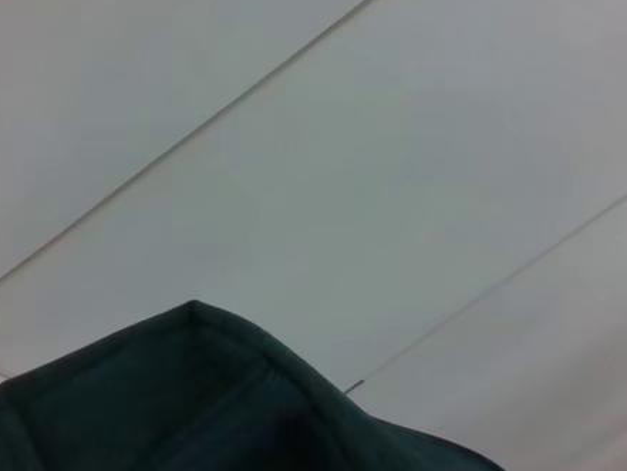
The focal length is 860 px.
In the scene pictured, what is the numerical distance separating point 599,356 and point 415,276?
15.04 inches

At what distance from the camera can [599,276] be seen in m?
0.79

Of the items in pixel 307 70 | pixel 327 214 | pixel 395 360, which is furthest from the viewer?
pixel 395 360

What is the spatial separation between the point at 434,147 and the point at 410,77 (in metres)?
0.07

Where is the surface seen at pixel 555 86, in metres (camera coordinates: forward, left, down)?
(0.546, -0.148, -0.092)

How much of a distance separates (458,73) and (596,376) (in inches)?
23.21

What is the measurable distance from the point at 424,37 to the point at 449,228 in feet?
0.61

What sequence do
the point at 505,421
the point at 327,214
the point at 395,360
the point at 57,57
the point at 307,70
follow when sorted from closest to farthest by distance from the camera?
1. the point at 57,57
2. the point at 307,70
3. the point at 327,214
4. the point at 395,360
5. the point at 505,421

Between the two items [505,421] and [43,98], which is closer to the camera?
[43,98]

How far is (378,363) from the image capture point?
2.380 feet

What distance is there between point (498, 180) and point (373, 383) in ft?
0.78

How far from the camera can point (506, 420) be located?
961 millimetres

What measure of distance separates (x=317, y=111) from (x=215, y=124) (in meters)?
0.06

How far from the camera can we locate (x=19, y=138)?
38.8cm

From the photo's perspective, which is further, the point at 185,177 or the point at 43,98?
the point at 185,177

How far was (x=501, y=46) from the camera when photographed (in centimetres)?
49.4

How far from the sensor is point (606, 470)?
1308 mm

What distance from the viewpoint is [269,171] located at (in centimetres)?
48.4

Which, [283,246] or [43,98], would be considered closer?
[43,98]

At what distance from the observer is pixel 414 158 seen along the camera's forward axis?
1.757ft

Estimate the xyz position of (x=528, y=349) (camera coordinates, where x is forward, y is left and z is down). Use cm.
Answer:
(84.1, -20.2, 10.8)

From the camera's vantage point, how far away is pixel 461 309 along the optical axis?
0.72 metres

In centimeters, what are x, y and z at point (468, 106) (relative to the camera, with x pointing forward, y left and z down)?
(52.1, -9.1, -7.7)
